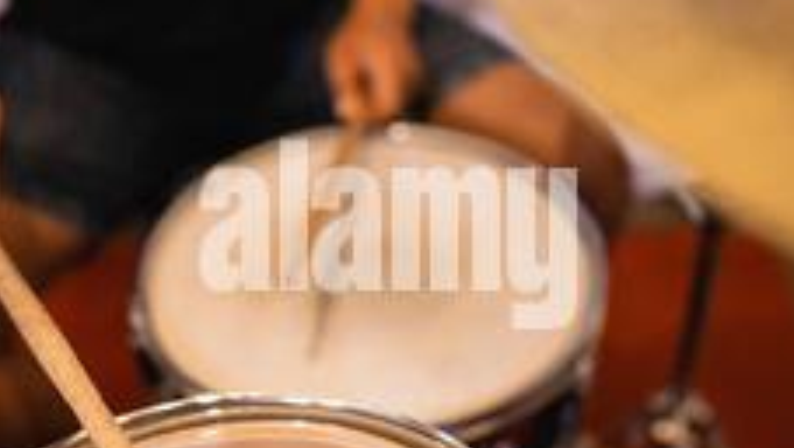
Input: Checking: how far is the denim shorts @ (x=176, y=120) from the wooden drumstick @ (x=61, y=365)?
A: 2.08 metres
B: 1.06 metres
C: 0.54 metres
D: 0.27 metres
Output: C
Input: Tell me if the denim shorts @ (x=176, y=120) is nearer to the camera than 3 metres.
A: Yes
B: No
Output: A
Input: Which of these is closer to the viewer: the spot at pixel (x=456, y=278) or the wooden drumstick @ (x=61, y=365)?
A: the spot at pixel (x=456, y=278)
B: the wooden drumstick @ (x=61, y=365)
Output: B
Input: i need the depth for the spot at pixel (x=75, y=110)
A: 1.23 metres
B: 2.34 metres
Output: A
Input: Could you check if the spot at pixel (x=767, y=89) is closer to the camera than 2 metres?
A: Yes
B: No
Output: A
